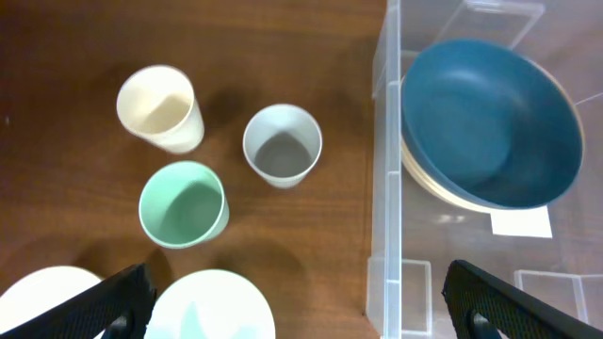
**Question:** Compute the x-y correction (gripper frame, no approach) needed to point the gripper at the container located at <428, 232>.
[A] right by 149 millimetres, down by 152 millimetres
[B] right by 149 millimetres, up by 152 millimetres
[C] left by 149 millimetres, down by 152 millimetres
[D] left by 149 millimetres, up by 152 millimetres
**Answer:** A

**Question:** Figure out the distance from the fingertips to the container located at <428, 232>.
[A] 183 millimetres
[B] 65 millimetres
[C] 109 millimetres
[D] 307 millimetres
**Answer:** D

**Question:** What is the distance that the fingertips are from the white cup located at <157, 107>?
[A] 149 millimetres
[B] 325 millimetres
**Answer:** B

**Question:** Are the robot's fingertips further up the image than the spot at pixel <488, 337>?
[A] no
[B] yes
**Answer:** B

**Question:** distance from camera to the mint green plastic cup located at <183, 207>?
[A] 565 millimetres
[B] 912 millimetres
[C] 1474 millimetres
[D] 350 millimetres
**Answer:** D

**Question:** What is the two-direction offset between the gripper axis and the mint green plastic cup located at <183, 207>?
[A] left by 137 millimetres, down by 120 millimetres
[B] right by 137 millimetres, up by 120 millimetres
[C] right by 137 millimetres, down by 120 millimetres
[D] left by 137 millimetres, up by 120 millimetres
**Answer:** A

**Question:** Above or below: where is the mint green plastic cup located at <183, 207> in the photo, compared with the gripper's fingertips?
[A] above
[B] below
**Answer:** A

